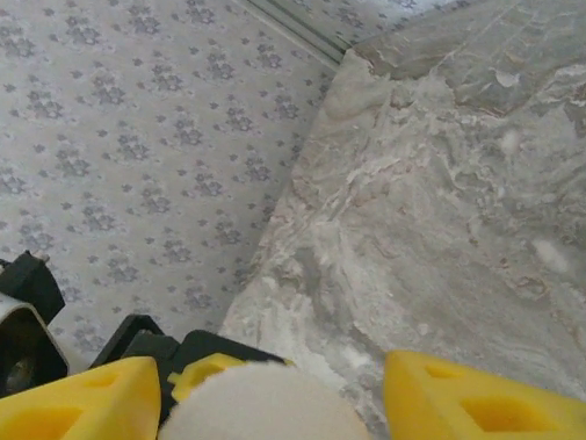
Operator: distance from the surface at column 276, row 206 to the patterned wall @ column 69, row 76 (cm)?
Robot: approx. 35.1 centimeters
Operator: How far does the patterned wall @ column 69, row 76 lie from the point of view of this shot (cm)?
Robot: approx. 60.3 centimeters
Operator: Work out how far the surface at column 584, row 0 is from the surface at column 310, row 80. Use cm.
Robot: approx. 44.4 centimeters
